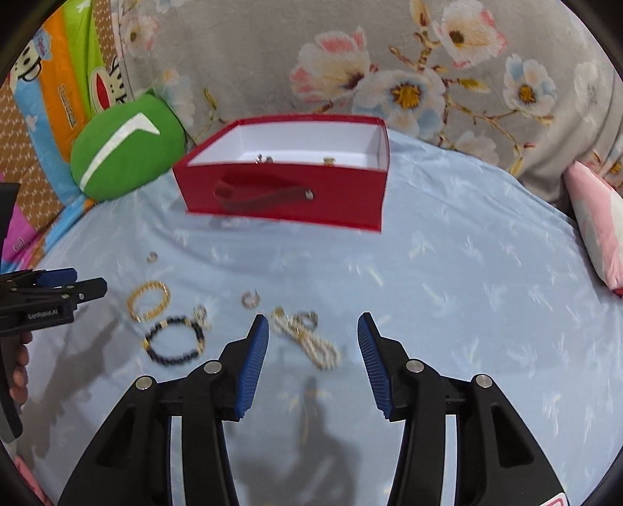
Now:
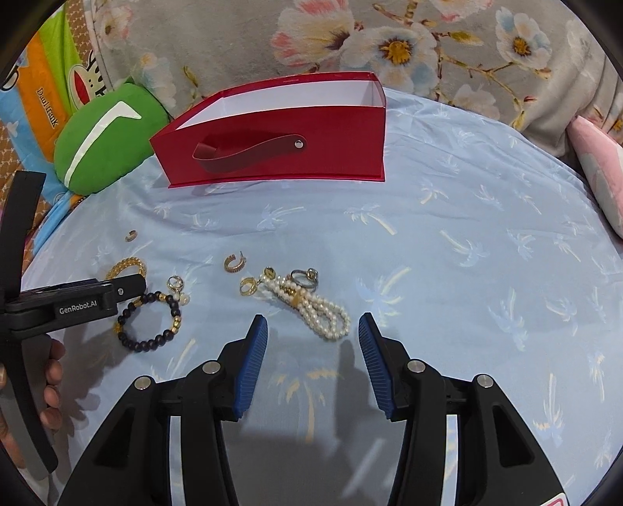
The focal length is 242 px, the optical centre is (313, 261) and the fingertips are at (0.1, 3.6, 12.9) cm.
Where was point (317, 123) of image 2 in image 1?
[327, 179]
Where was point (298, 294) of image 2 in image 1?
[301, 332]
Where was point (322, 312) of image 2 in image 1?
[319, 348]
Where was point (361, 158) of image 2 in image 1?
[362, 210]
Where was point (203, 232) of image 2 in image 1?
[221, 267]
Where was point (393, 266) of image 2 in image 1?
[378, 314]
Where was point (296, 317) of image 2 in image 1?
[300, 350]
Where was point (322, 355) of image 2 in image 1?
[318, 380]
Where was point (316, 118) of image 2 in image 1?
[326, 176]
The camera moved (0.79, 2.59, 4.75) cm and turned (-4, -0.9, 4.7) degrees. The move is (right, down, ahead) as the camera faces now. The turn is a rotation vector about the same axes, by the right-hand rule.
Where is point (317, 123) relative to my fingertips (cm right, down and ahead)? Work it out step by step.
Same point in image 1: (327, 179)
Lens distortion: too large to triangulate
Estimated depth ≈ 22.7 cm
Right of the camera ≈ 0.5 cm
Down from the camera ≈ -14.7 cm
From the fingertips = (right, down, depth) - fingertips = (0.5, -14.7, 22.7) - (0.1, 3.6, 12.9) = (0.4, -18.3, 9.8) cm
If I closed now, would that point be between the fingertips? no
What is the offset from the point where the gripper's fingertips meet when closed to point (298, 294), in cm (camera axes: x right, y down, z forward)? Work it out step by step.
Same point in image 1: (301, 332)
Lens distortion: too large to triangulate
Estimated depth ≈ 15.6 cm
Right of the camera = (x - centre x) × depth / focal length = (298 - 313) × 15.6 / 242 = -1.0 cm
Down from the camera = (y - centre y) × depth / focal length = (294 - 261) × 15.6 / 242 = 2.1 cm
From the fingertips = (right, down, depth) - fingertips = (-1.0, 2.1, 15.6) - (0.1, 3.6, 12.9) = (-1.1, -1.5, 2.7) cm
If I closed now, would that point be between the fingertips? no
